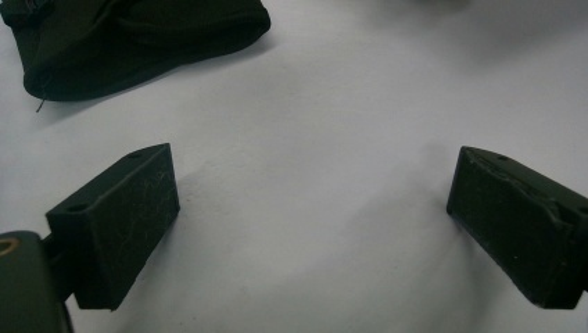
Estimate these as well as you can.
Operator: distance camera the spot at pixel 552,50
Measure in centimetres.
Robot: 13.2 centimetres
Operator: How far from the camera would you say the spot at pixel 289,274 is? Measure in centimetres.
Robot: 9.1 centimetres
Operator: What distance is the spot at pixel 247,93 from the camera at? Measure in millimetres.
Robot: 118 millimetres
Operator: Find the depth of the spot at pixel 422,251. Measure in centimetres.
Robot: 9.5 centimetres
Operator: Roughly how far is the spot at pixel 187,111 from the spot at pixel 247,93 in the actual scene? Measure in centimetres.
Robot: 2.4 centimetres
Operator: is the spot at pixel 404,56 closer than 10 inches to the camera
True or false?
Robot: True
